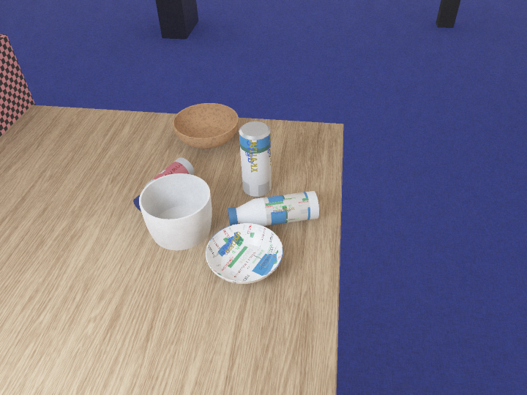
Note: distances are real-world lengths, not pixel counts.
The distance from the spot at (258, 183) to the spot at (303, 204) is 9.9cm.
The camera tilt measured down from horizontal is 42 degrees.
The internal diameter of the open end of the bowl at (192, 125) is 13.0cm.
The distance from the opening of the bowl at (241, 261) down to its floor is 2.7cm.
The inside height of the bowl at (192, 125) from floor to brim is 4.2cm.
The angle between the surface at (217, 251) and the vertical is 43 degrees.
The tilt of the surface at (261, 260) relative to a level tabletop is 0 degrees.
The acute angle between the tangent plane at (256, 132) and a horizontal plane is 1 degree.
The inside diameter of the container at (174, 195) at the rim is 10.7cm.
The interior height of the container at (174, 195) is 6.7cm.
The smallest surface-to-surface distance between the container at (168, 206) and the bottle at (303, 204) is 2.7cm.
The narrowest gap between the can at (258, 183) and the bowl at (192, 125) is 10.5cm.
